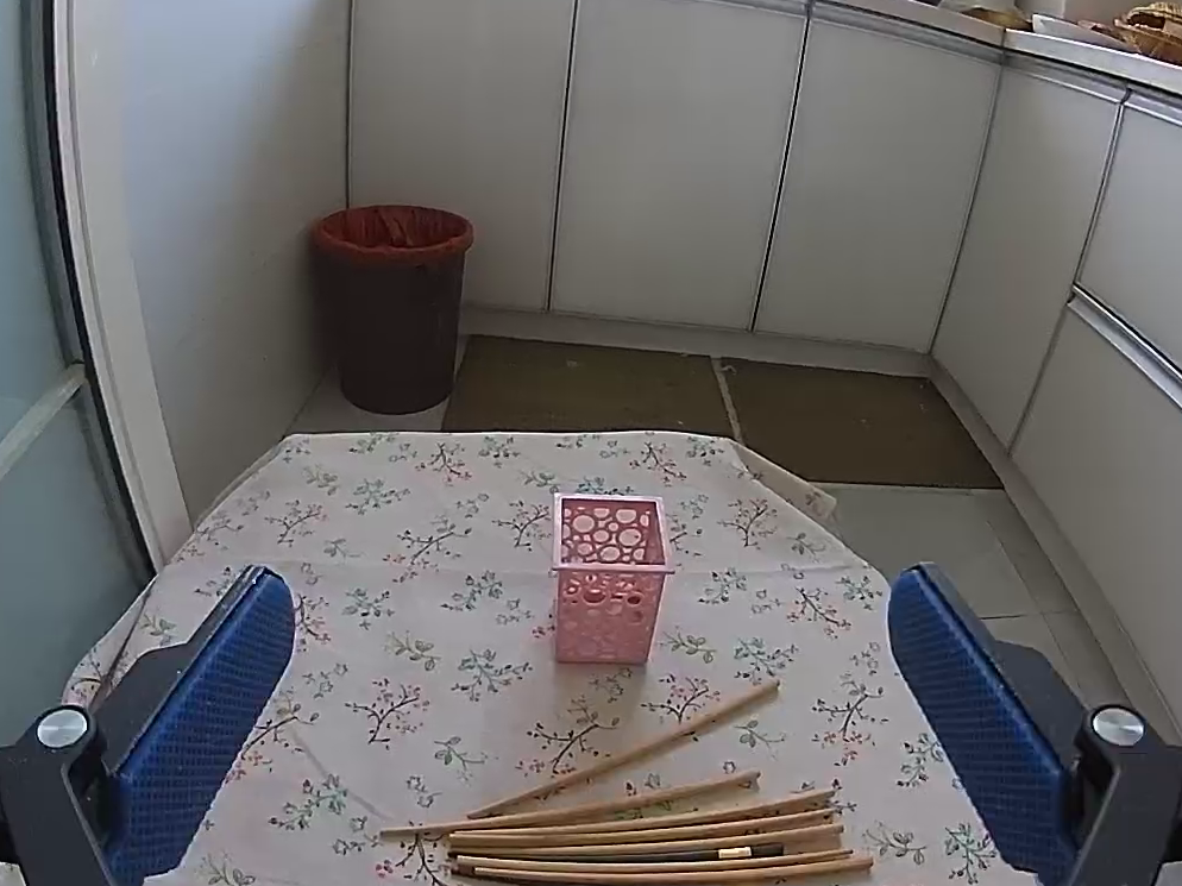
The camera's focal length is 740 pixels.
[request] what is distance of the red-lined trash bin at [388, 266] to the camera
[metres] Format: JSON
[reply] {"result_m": 1.07}
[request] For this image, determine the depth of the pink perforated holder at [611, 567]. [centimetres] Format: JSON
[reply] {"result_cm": 45}
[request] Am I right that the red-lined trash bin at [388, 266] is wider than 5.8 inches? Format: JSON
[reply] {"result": true}
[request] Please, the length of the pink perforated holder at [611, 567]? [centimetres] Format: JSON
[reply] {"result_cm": 12}
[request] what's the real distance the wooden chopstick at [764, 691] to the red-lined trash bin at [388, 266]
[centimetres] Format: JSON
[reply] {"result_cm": 83}
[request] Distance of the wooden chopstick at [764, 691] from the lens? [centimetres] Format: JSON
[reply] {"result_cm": 48}
